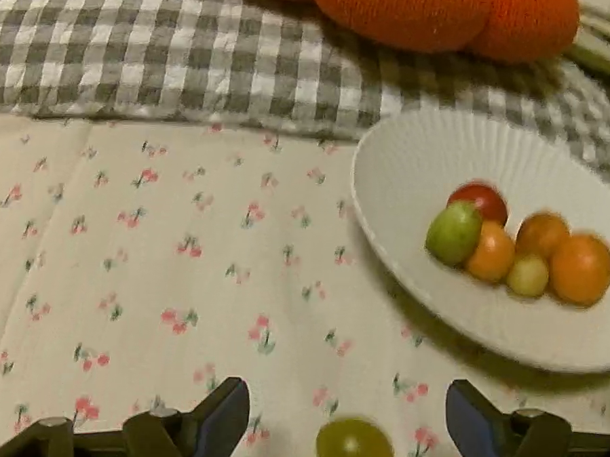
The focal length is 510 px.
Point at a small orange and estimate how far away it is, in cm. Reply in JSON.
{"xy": [490, 262], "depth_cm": 27.5}
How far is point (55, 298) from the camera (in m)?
0.22
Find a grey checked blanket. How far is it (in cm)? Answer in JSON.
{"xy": [120, 24], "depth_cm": 30.4}
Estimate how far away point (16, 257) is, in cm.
22.7
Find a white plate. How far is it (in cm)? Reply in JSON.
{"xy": [410, 158], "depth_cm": 31.7}
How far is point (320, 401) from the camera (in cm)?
22.1
